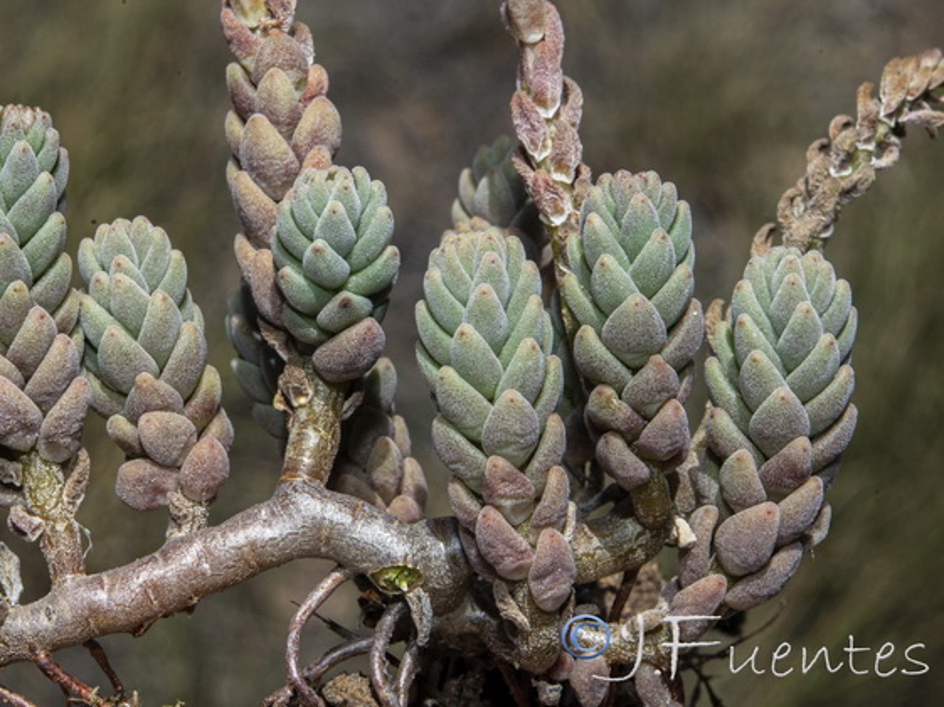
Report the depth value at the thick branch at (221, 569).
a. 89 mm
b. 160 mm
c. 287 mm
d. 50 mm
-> b. 160 mm
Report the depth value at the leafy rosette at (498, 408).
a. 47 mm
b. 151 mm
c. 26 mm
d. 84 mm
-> b. 151 mm
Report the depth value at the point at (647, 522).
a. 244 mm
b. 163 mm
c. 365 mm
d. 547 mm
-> b. 163 mm
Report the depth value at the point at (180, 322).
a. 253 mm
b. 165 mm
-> b. 165 mm
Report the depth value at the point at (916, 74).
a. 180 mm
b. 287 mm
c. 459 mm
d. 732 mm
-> a. 180 mm
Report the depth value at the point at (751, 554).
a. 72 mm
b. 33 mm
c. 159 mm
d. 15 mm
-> c. 159 mm
